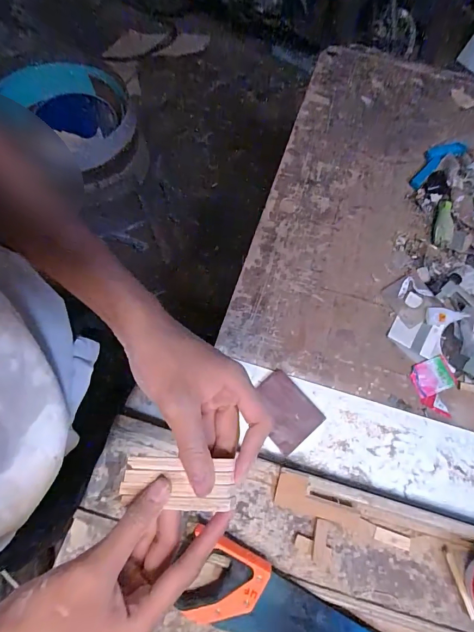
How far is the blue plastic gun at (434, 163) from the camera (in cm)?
76.4
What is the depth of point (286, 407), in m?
0.580
